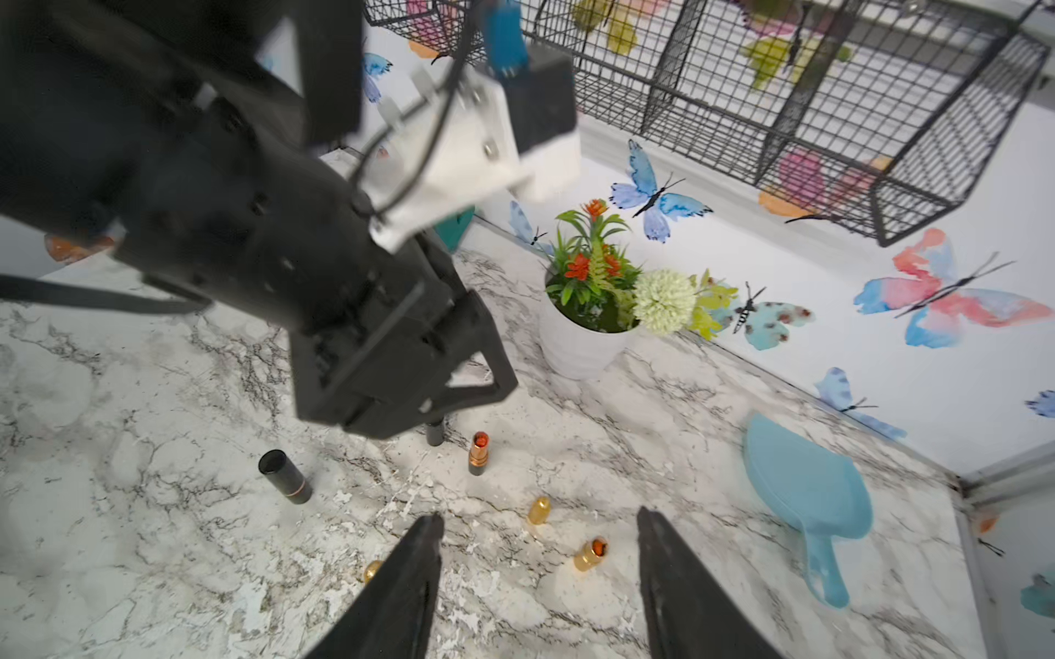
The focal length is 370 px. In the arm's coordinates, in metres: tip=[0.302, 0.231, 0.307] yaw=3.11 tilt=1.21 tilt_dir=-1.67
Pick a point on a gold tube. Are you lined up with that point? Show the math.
Gold tube: pixel (595, 550)
Where the gripper would land, going straight down: (472, 643)
Offset right in the picture ≈ 0.099 m
Offset up in the picture ≈ 0.058 m
Picture right, in the arm's axes = (cos(yaw), sin(yaw)) = (cos(3.11), sin(3.11)) = (-1.000, 0.032)
Picture up, in the arm's axes = (-sin(yaw), cos(yaw)) = (-0.032, -1.000)
Move = offset right × picture right + offset up × picture up = 0.099 × (-1.000, 0.032) + 0.058 × (-0.032, -1.000) = (-0.101, -0.055) m
Goal = tip + move = (0.302, 0.231) + (-0.101, -0.055) = (0.201, 0.176) m
Distance to move = √((-0.101)² + (-0.055)²) = 0.115 m
Lined up (within 0.02 m)? 0.115 ≥ 0.02, so no
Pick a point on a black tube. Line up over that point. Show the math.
Black tube: pixel (276, 468)
Where the gripper would land, going straight down: (472, 643)
Offset right in the picture ≈ -0.168 m
Offset up in the picture ≈ 0.092 m
Picture right, in the arm's axes = (cos(yaw), sin(yaw)) = (cos(3.11), sin(3.11)) = (-1.000, 0.032)
Picture up, in the arm's axes = (-sin(yaw), cos(yaw)) = (-0.032, -1.000)
Move = offset right × picture right + offset up × picture up = -0.168 × (-1.000, 0.032) + 0.092 × (-0.032, -1.000) = (0.165, -0.097) m
Goal = tip + move = (0.302, 0.231) + (0.165, -0.097) = (0.467, 0.134) m
Distance to move = √(0.165² + (-0.097)²) = 0.191 m
Lined up already (within 0.02 m)? 0.191 ≥ 0.02, so no
